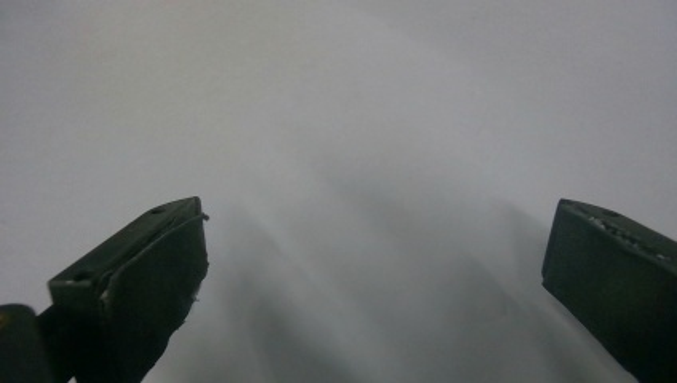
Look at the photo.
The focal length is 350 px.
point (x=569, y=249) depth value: 0.080 m
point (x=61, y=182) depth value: 0.143 m
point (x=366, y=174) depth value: 0.133 m
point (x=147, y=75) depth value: 0.176 m
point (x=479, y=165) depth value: 0.131 m
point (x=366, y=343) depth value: 0.101 m
